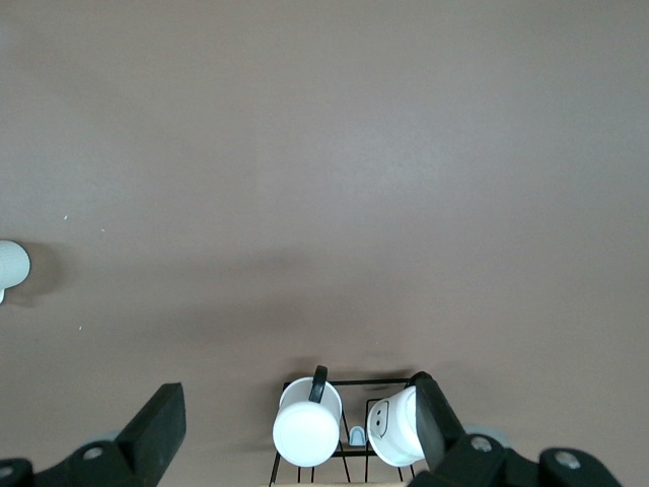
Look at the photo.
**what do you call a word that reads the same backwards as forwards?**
a palindrome

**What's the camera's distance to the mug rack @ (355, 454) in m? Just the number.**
0.592

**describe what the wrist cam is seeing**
Two white mugs sit at a black wire rack near the bottom of a plain greyish surface, with black gripper fingers at the lower corners and a pale rounded object cut off at the left edge.

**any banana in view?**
No, none in view.

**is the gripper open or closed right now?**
The gripper is open, with its two black fingers spread wide apart.

